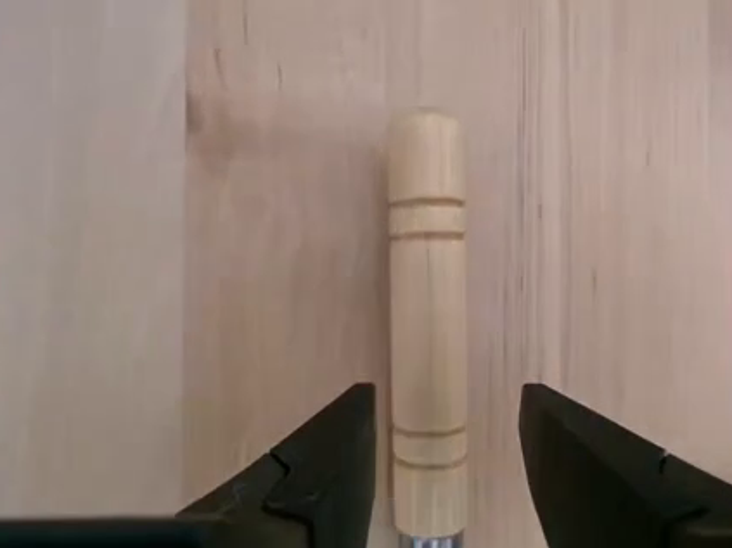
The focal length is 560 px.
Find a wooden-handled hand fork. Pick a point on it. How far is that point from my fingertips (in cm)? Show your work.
Where the fingertips would meet: at (452, 414), depth ≈ 11.0 cm
Wooden-handled hand fork: at (426, 260), depth ≈ 12.6 cm
Forward = object depth - fingertip depth = 12.6 - 11.0 = 1.6 cm
Right of the fingertips ≈ -0.4 cm
Down from the fingertips ≈ -3.2 cm
Straight-line distance = √(forward² + right² + down²) = √(1.6² + (-0.4)² + (-3.2)²) = 3.6 cm
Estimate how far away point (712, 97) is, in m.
0.16
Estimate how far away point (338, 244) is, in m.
0.14
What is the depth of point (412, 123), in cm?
12.3
